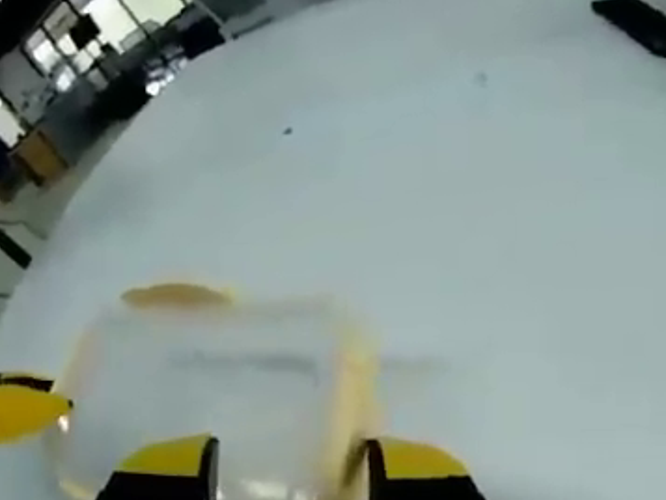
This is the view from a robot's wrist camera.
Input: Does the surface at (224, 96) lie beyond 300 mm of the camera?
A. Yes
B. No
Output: A
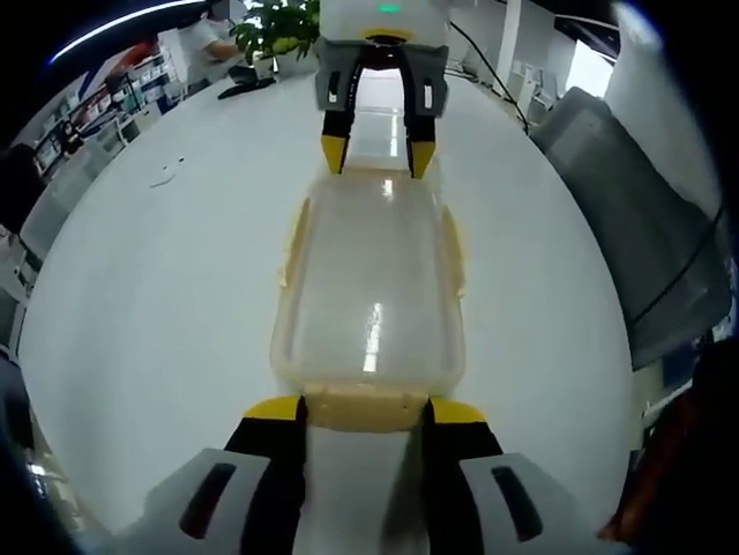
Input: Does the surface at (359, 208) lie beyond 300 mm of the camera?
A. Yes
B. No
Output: B
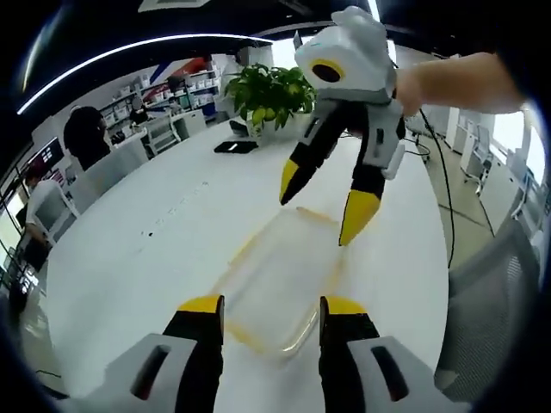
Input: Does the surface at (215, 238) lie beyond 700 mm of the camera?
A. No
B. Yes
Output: A
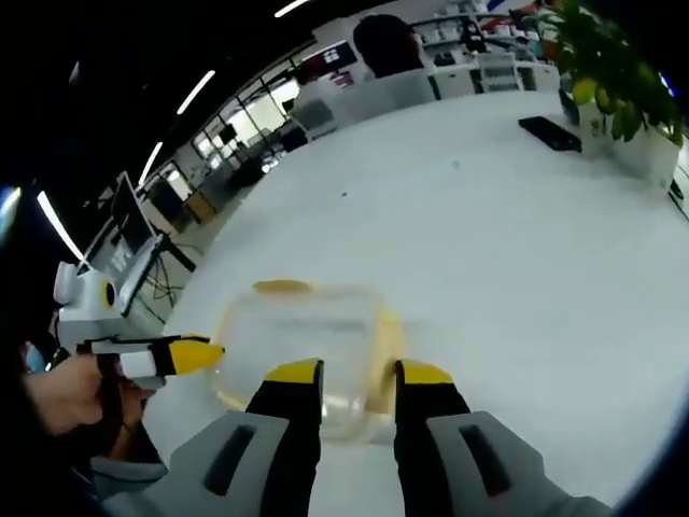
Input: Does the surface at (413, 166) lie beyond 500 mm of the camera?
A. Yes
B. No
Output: B
